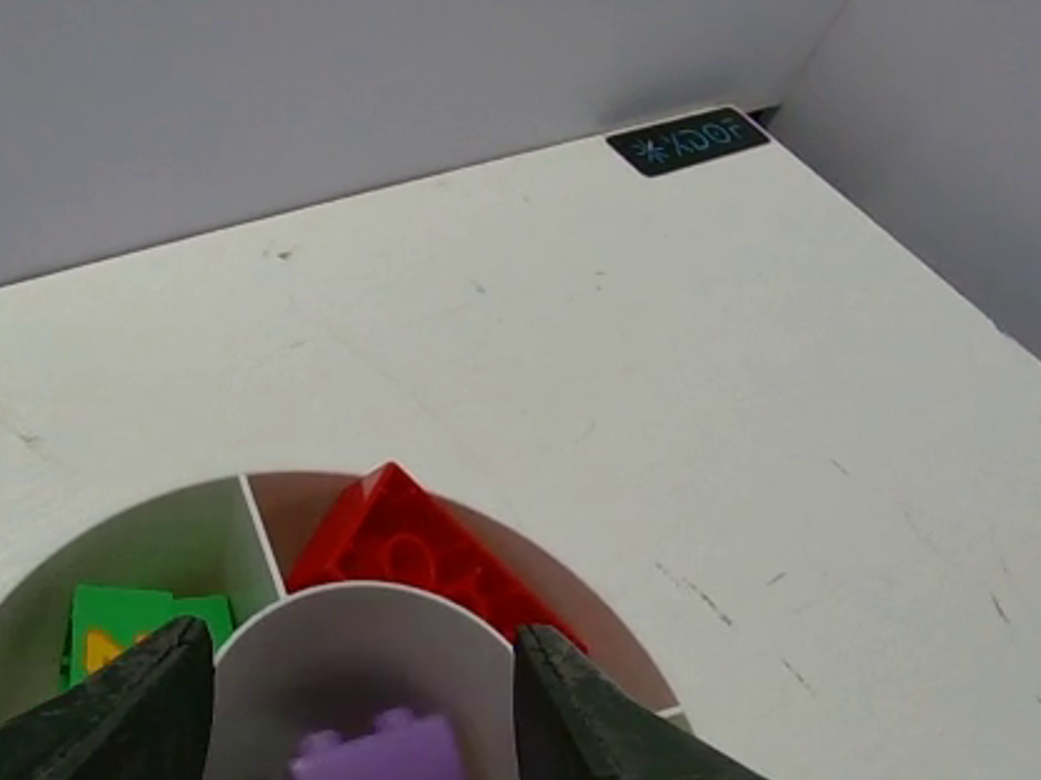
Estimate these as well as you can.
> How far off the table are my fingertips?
I'd estimate 12.9 cm.
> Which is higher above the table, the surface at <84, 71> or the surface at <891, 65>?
It's the surface at <84, 71>.
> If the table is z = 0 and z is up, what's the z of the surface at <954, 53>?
Its height is 6.4 cm.
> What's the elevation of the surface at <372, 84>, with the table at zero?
Its height is 5.1 cm.
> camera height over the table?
It's 25.8 cm up.
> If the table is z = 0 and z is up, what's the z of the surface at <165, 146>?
Its height is 4.1 cm.
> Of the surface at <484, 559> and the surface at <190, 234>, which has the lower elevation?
It's the surface at <190, 234>.
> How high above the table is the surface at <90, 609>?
It's 8.9 cm up.
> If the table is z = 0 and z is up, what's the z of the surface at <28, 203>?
Its height is 2.9 cm.
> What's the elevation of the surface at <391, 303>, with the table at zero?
It's 0.0 cm up.
